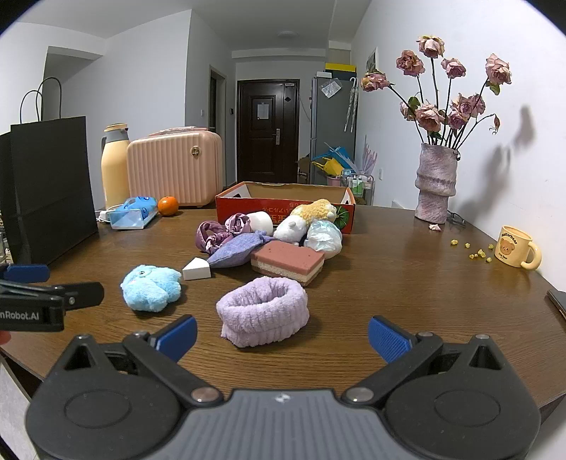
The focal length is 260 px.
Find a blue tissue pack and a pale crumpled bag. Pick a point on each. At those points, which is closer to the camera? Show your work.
Blue tissue pack: at (133, 213), depth ≈ 59.1 cm
Pale crumpled bag: at (324, 239), depth ≈ 42.3 cm
Compare the depths: 42.3 < 59.1
Closer to the camera: pale crumpled bag
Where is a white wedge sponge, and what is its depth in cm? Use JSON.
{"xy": [196, 270], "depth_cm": 39.6}
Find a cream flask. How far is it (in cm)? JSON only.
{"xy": [114, 166], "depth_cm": 72.6}
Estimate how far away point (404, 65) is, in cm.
48.4
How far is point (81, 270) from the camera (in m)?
0.405
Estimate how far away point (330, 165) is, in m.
2.774
